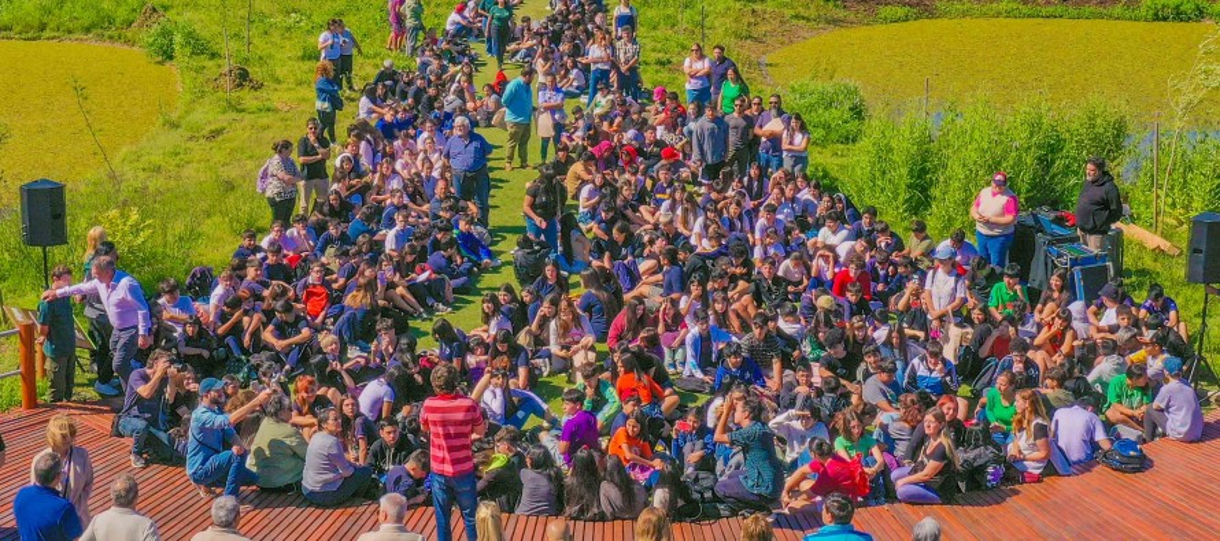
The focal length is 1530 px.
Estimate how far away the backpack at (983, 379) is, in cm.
1458.6
